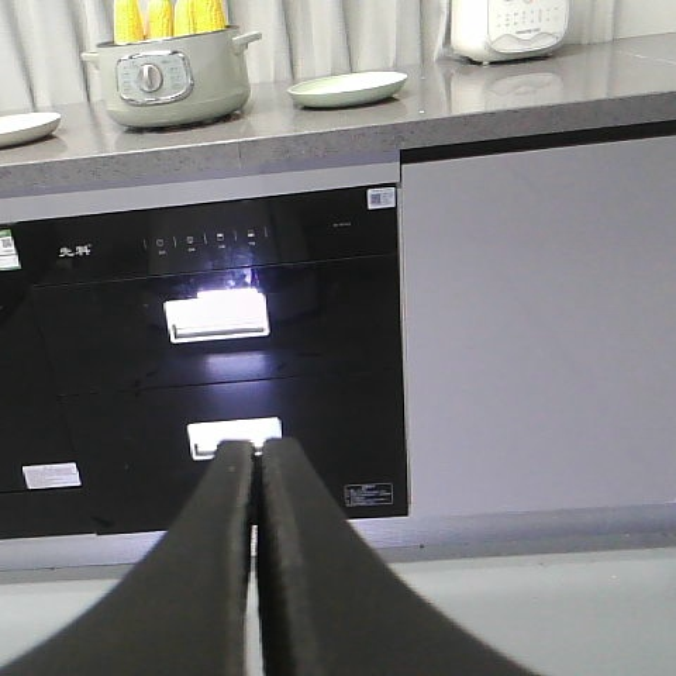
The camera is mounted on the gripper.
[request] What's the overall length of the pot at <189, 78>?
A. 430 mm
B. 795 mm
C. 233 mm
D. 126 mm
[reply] C.
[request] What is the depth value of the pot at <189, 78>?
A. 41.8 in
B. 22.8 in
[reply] A.
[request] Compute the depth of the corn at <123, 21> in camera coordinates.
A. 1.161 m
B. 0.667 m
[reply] A.
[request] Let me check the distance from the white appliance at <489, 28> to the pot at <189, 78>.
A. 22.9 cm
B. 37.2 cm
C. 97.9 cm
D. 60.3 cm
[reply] D.
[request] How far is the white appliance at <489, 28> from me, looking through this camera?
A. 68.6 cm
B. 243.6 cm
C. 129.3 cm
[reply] C.
